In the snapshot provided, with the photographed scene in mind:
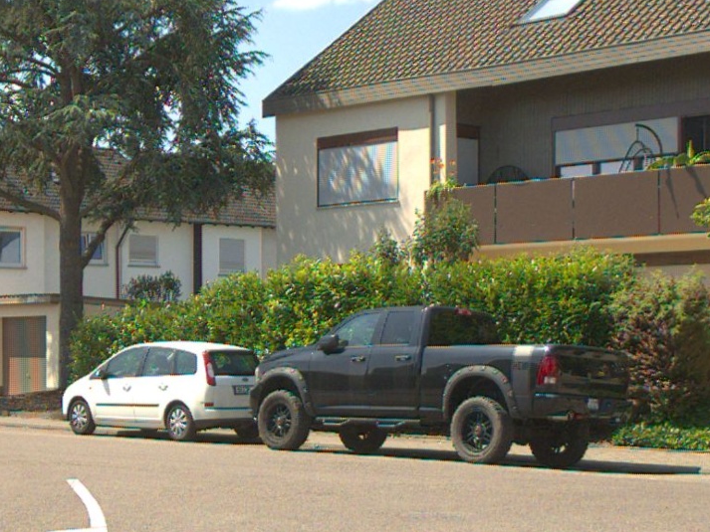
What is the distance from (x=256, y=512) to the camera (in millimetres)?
13650

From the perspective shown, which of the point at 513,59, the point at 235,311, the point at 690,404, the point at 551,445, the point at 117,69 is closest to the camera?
the point at 551,445

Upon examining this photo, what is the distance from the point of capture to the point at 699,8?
31392 millimetres

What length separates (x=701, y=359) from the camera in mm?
24472

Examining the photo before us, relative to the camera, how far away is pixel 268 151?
136 feet

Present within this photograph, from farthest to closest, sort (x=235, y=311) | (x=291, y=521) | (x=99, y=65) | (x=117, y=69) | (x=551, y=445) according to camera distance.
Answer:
(x=99, y=65)
(x=117, y=69)
(x=235, y=311)
(x=551, y=445)
(x=291, y=521)

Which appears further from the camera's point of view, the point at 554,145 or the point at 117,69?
the point at 117,69

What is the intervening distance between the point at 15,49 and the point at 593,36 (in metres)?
12.7

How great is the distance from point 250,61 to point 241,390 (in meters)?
16.1

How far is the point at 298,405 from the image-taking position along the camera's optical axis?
2343 centimetres

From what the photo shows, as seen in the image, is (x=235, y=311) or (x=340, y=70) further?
(x=340, y=70)

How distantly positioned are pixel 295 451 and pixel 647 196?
1089 cm

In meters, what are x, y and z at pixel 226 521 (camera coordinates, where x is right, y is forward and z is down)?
(-1.05, 13.08, 1.99)

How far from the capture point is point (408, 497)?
1500cm

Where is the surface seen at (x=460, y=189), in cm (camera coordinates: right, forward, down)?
(212, 3337, -148)

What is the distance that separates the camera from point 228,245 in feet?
211

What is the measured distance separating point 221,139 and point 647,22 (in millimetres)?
10078

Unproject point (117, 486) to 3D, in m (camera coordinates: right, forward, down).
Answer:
(-2.44, 16.31, 2.16)

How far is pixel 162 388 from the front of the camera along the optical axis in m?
26.7

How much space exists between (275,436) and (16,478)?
6.45 meters

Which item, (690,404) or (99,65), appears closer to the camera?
(690,404)

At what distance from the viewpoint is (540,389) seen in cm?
2077

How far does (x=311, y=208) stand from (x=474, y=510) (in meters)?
23.4
